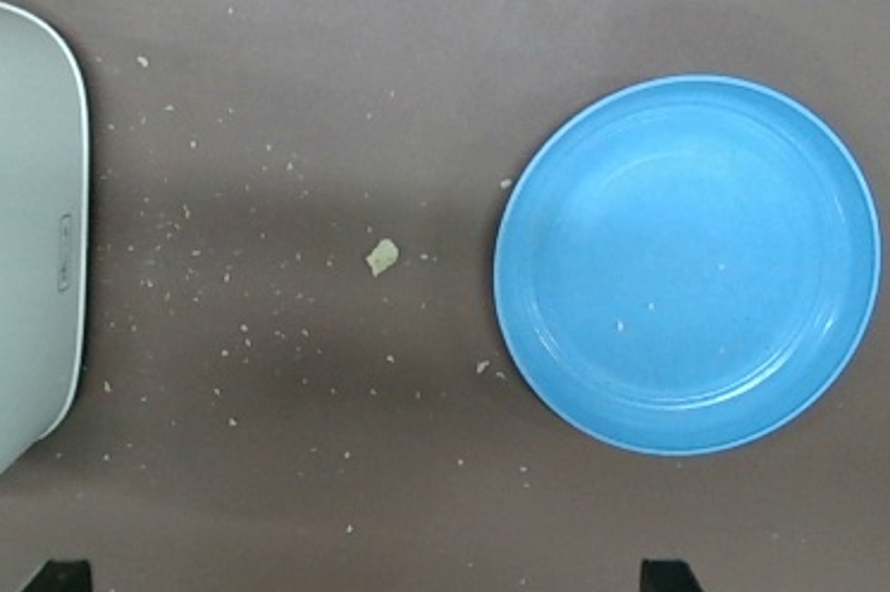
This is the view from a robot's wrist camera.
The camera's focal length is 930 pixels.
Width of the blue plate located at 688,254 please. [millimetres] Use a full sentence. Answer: The blue plate located at 688,254 measures 199 millimetres across.
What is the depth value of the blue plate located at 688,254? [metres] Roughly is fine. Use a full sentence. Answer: From the lens, the blue plate located at 688,254 is about 0.49 metres away.
